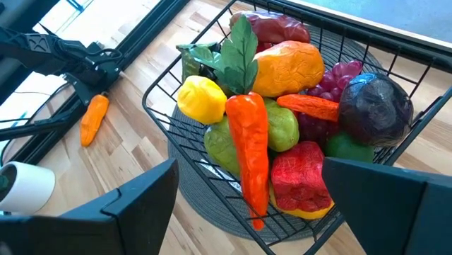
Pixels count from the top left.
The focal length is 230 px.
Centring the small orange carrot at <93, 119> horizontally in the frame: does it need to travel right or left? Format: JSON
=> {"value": "right"}
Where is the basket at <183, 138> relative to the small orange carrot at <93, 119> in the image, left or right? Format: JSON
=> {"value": "right"}
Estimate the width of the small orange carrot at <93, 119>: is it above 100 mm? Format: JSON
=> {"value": false}
